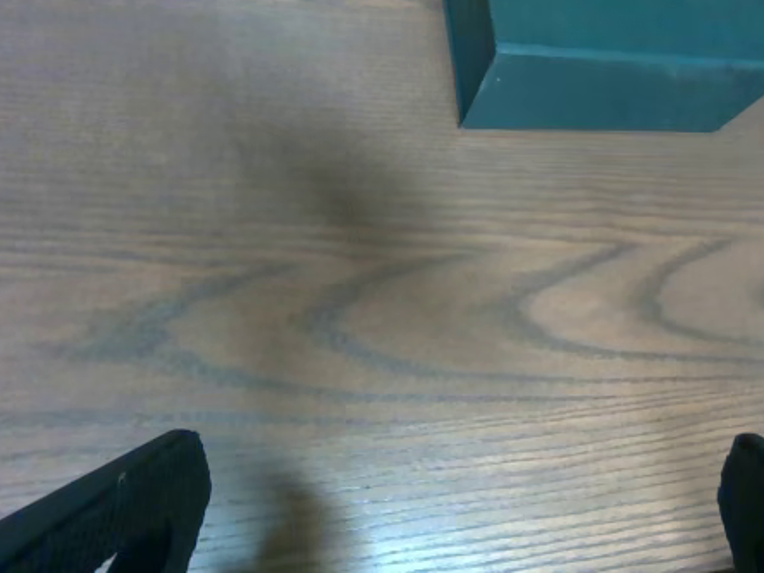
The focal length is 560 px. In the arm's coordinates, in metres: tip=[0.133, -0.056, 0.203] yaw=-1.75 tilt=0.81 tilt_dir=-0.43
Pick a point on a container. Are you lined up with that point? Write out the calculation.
Container: pixel (611, 23)
Where the gripper would land if it went straight down: (352, 454)
Offset right in the picture ~ 0.123 m
Offset up in the picture ~ 0.232 m
Picture right, in the arm's axes = (cos(yaw), sin(yaw)) = (cos(-1.75), sin(-1.75)) = (-0.178, -0.984)
Picture up, in the arm's axes = (-sin(yaw), cos(yaw)) = (0.984, -0.178)
Move = offset right * picture right + offset up * picture up = 0.123 * (-0.178, -0.984) + 0.232 * (0.984, -0.178) = (0.206, -0.162) m
New position = tip + move = (0.133, -0.056) + (0.206, -0.162) = (0.339, -0.218) m
Length of the move = sqrt(0.206**2 + (-0.162)**2) = 0.262 m
Lined up (within 0.02 m)? 0.262 >= 0.02, so no
